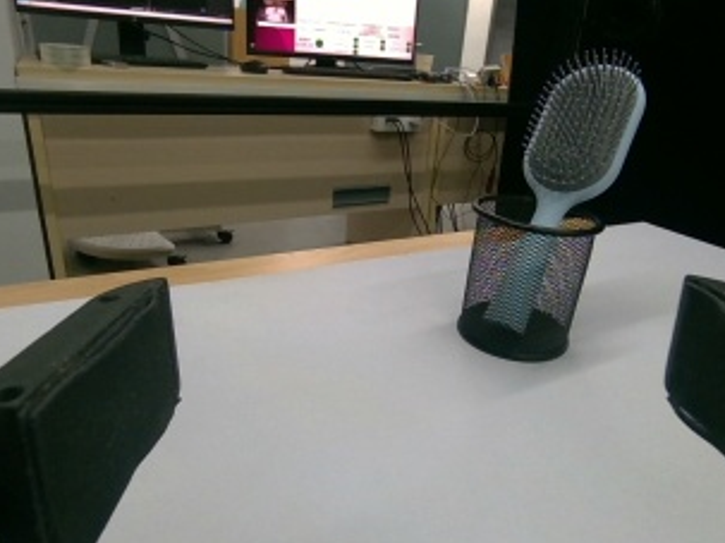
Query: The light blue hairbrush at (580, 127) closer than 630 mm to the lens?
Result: yes
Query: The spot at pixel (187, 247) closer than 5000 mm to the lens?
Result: yes
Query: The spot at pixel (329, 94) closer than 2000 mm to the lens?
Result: yes
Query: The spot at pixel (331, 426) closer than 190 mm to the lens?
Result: no
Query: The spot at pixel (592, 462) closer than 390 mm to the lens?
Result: yes
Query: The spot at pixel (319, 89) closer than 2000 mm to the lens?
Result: yes
